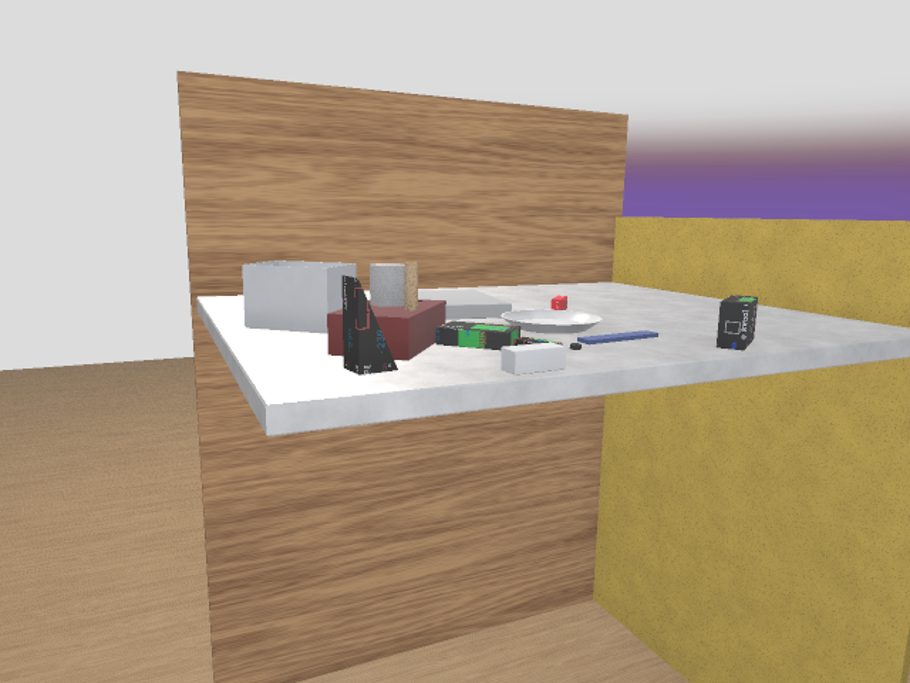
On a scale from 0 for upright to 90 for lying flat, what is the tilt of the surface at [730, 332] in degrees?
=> 0°.
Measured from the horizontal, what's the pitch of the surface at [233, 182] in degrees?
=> 90°.
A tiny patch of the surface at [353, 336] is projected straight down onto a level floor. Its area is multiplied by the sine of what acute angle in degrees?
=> 0°.
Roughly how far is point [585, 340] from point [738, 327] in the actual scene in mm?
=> 199 mm.
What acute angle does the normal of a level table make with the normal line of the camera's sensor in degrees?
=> 79°.
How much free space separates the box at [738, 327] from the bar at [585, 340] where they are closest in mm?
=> 86 mm.
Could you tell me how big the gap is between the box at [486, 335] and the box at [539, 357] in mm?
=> 84 mm.
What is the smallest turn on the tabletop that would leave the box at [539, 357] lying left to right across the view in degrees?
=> 28°.
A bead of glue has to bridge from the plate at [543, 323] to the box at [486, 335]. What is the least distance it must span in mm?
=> 70 mm.
